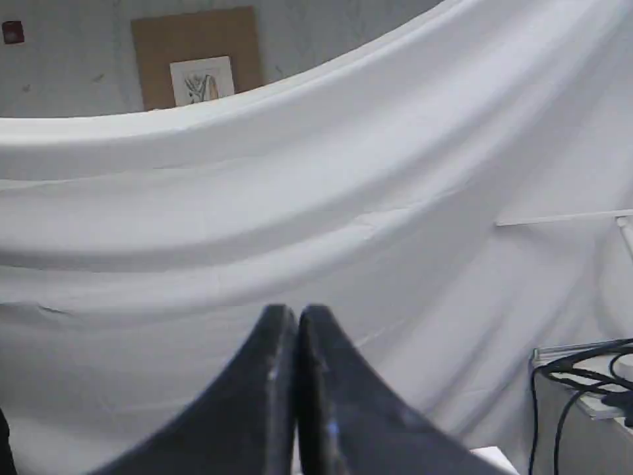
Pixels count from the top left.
**Pick the farther one: the point at (418, 236) or the point at (72, 57).
A: the point at (418, 236) B: the point at (72, 57)**
B: the point at (72, 57)

**Which object has the greater depth, the point at (219, 49) or the point at (52, 282)?
A: the point at (52, 282) B: the point at (219, 49)**
B: the point at (219, 49)

**Depth to the point at (169, 359), please.
A: 1.9 ft B: 5.9 ft C: 4.1 ft D: 2.8 ft**
C: 4.1 ft

**how far the point at (72, 57) from the point at (169, 359)
A: 11.2 ft B: 26.7 ft C: 17.3 ft D: 7.2 ft**
A: 11.2 ft

